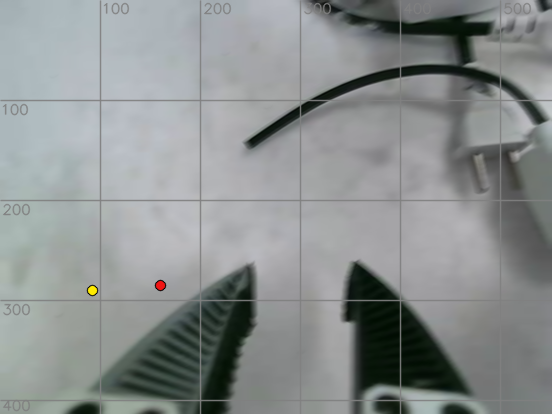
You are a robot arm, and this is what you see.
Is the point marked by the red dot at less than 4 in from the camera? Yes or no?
No.
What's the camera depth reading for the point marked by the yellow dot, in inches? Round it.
Roughly 6 in.
